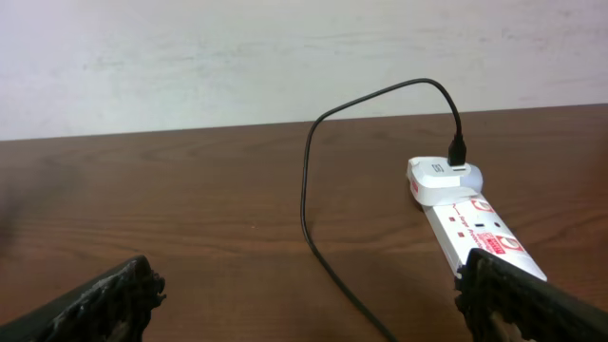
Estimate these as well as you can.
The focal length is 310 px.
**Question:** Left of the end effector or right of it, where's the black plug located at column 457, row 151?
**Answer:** right

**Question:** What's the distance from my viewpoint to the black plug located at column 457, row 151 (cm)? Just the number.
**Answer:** 32.5

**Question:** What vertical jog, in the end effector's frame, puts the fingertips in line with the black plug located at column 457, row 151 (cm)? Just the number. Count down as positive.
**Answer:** 4.7

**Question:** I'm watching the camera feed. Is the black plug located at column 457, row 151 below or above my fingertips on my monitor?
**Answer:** above

